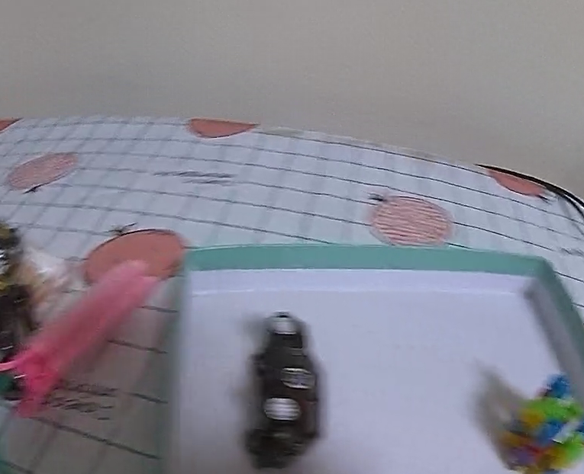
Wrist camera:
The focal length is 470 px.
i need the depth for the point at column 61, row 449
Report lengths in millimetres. Somewhere near 184 mm.
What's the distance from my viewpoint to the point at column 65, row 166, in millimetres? The depth is 397 mm.
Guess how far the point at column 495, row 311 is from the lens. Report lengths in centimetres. Somewhere near 27.5 cm.
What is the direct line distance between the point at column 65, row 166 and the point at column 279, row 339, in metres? It's about 0.300 m.
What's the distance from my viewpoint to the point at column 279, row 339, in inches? Maybe 8.1 in.
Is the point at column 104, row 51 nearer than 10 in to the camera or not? No
